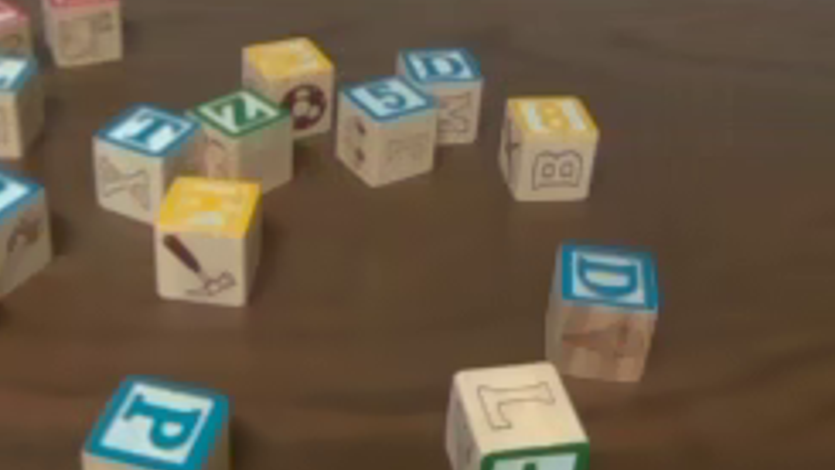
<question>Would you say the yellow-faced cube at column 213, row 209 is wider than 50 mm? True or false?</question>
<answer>false</answer>
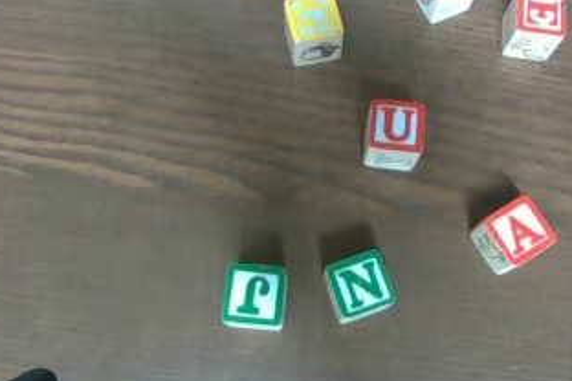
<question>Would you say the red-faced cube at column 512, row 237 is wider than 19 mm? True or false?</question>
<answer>true</answer>
